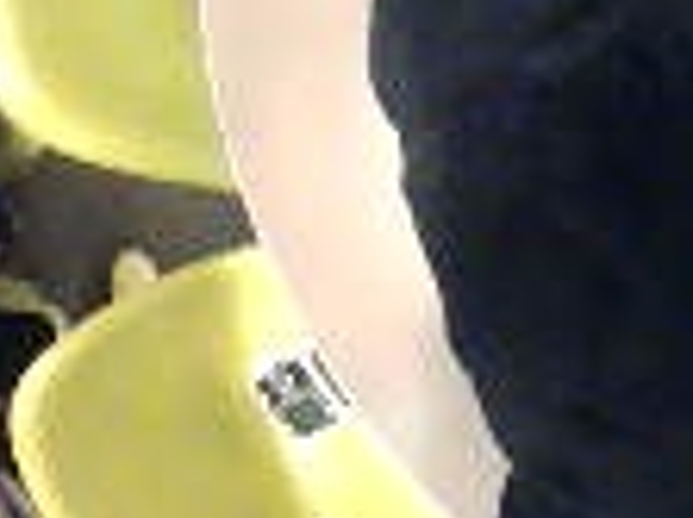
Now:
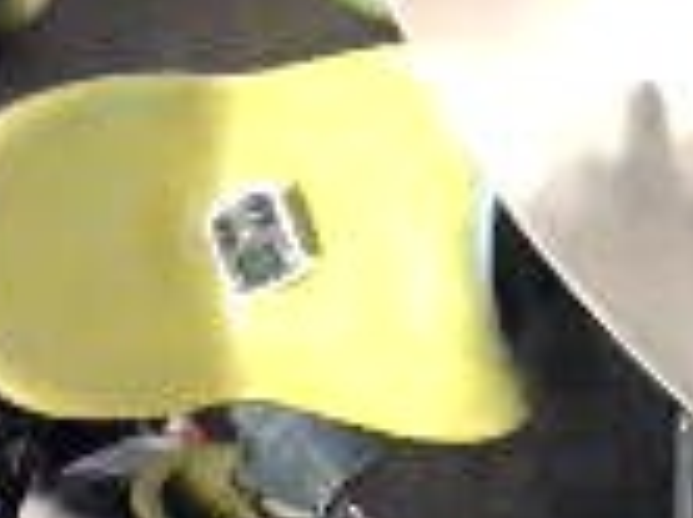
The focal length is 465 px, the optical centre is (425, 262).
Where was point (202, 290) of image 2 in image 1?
[261, 443]
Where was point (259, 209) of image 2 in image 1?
[292, 372]
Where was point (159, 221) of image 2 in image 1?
[209, 395]
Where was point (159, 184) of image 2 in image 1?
[199, 363]
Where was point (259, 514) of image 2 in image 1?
out of view
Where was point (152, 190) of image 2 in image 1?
[195, 371]
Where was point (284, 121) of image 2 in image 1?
[295, 288]
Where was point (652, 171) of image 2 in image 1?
out of view
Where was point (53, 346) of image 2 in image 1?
out of view
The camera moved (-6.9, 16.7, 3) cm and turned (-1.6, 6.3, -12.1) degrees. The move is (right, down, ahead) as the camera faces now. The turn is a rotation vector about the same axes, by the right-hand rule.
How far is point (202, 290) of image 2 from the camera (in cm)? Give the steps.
Match in image 1: (261, 443)
Lens distortion: too large to triangulate
Depth ≈ 67.9 cm
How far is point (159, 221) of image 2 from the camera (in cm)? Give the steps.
Match in image 1: (209, 395)
Lens distortion: too large to triangulate
Depth ≈ 62.1 cm
